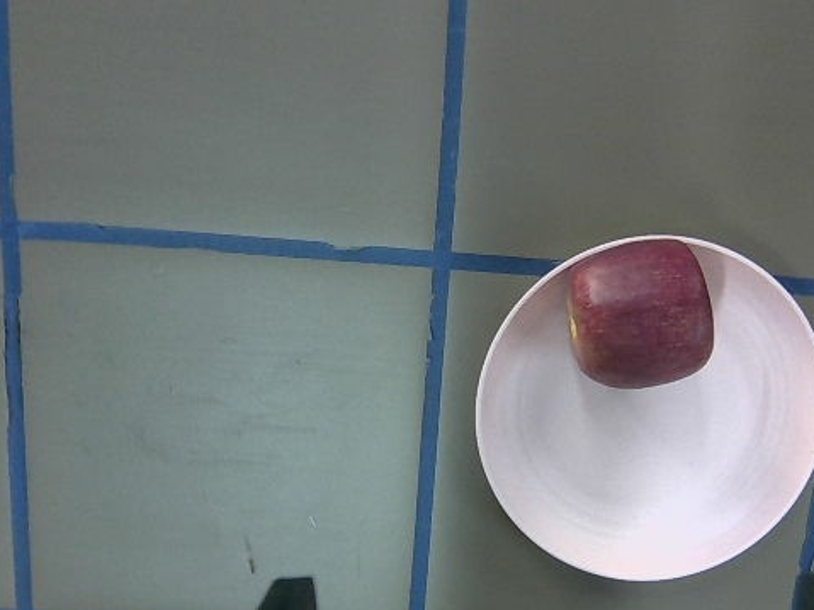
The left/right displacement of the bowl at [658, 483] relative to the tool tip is 78 millimetres right.
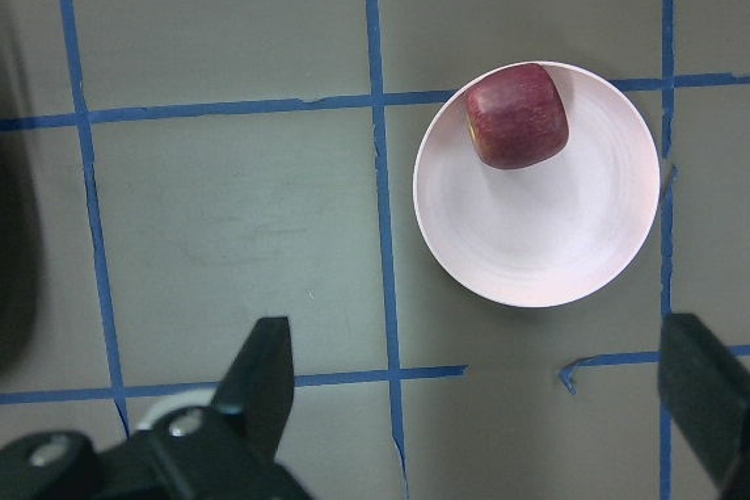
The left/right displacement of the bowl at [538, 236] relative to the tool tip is 71 millimetres right.
